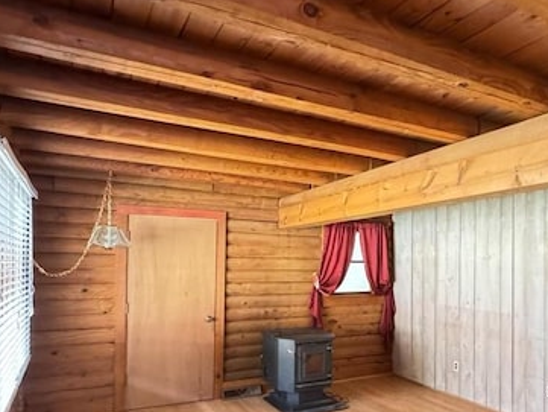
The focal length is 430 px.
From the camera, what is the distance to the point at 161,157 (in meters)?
3.67

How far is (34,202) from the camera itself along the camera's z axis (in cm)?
434

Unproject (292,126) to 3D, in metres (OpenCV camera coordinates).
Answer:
(0.13, -0.48, 2.82)

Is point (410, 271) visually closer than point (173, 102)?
No

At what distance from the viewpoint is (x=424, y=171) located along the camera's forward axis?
2980 millimetres

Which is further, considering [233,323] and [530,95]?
[233,323]

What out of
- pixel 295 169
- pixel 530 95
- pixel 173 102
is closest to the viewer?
pixel 530 95

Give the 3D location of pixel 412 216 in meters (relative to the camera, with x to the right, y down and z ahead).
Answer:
(1.78, 0.15, 5.37)

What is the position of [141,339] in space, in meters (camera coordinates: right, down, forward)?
(-1.32, 1.39, 4.50)

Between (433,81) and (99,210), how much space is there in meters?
3.56

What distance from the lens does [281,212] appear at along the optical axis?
513cm

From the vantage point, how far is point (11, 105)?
9.23 ft

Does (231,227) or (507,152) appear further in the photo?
(231,227)

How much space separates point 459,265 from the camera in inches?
178

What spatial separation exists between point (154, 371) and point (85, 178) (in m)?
2.02

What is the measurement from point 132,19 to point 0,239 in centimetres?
146

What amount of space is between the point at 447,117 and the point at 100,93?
75.7 inches

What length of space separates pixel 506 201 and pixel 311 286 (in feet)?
8.03

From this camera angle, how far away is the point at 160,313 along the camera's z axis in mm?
4591

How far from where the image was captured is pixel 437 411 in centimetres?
393

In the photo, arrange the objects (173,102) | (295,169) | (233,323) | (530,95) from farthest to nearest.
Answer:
(233,323), (295,169), (173,102), (530,95)

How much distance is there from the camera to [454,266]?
457cm

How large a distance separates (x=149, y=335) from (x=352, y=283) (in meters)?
2.53
